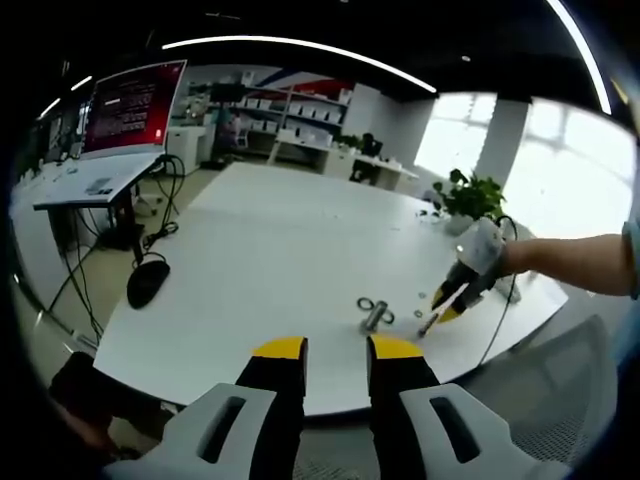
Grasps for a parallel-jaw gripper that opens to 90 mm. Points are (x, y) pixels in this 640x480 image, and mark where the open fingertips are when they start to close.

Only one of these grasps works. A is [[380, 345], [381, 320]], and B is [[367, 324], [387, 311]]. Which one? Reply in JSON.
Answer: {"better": "B", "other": "misses"}

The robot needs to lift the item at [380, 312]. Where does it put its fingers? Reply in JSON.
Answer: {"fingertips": [[363, 313], [388, 318]]}

